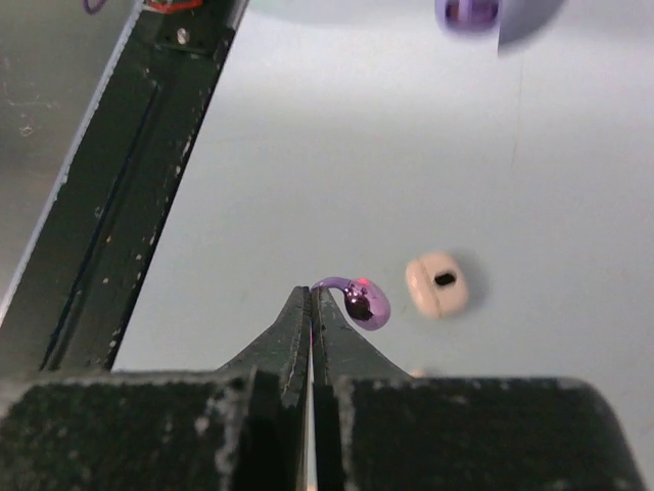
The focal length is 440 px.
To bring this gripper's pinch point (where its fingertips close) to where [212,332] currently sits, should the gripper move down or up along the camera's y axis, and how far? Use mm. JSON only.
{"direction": "down", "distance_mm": 62}

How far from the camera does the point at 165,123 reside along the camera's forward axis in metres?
0.457

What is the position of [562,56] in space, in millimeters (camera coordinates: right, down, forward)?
(234, -188, 442)

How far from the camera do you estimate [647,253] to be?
38.5 centimetres

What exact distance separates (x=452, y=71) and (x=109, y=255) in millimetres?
387

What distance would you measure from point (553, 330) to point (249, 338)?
0.261 metres

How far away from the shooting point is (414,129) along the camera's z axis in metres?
0.434

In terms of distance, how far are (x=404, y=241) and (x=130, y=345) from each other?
0.885 feet

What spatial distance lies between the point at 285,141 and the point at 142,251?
177 mm

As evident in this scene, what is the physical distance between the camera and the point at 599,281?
38.1 centimetres

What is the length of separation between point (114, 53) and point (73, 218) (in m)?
0.198

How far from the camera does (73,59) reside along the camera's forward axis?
489mm

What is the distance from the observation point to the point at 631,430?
34.9cm

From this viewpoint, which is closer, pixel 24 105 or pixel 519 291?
pixel 519 291

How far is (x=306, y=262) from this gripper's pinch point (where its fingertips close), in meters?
0.258

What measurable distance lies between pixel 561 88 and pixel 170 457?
497mm

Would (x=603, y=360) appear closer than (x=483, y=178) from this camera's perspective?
Yes

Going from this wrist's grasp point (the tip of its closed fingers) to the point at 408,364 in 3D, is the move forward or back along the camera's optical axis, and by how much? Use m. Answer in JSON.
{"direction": "forward", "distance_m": 0.226}

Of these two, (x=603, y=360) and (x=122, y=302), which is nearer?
(x=603, y=360)

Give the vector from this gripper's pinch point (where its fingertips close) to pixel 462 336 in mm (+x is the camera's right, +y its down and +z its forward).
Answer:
(121, 59, 229)

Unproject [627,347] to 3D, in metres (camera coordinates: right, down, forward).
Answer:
(0.247, 0.084, 0.365)

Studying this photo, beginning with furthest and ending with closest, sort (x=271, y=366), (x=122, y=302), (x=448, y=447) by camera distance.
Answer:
(x=122, y=302)
(x=271, y=366)
(x=448, y=447)

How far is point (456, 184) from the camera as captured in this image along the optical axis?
0.415 metres

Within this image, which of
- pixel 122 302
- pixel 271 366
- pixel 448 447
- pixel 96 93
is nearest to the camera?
pixel 448 447

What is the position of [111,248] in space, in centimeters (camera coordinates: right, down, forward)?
(-21.2, 0.2, 42.4)

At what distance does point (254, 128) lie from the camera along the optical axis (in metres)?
0.449

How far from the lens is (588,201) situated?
0.401 metres
